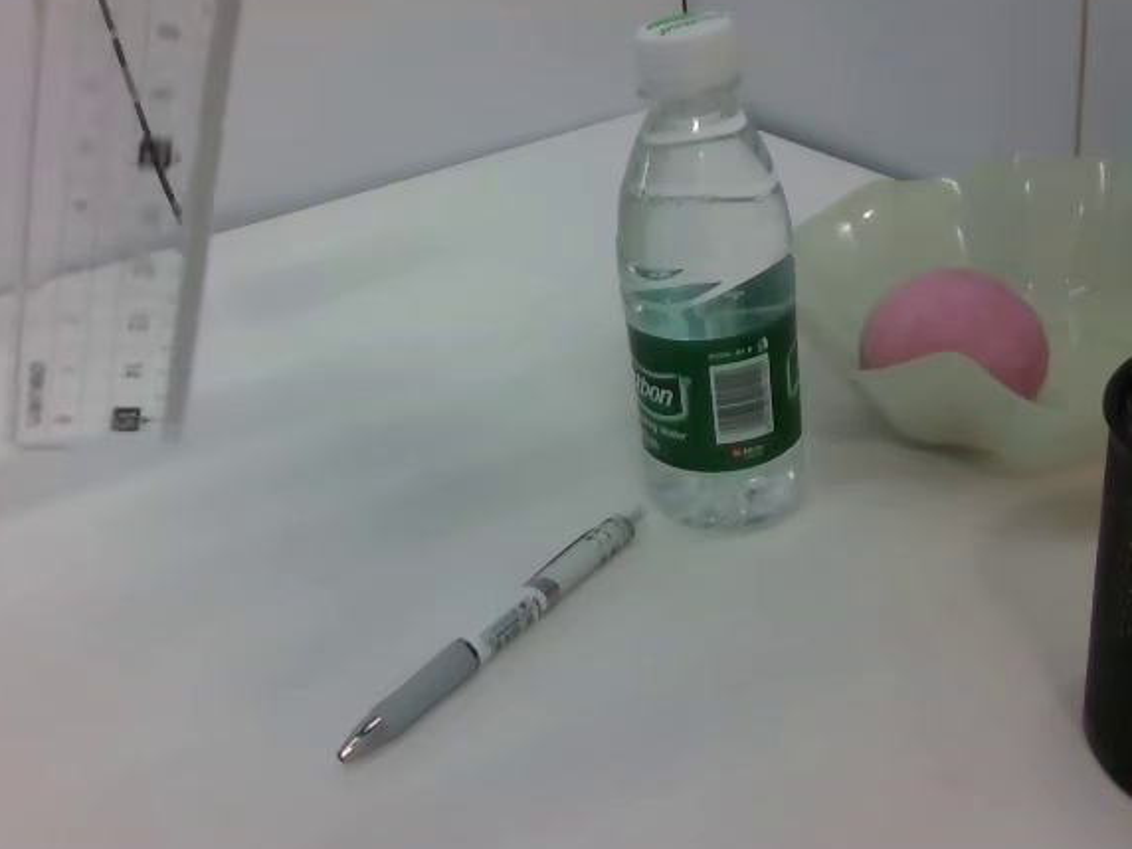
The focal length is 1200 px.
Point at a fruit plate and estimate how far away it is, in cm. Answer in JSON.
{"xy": [1034, 208], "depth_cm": 54.6}
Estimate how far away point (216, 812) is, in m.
0.367
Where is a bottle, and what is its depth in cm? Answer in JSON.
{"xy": [707, 297], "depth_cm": 39.7}
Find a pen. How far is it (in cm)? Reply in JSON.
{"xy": [489, 634], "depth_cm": 40.4}
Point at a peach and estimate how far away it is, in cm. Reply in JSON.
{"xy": [954, 333], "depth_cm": 44.1}
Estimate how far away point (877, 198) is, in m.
0.555
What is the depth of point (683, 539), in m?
0.447
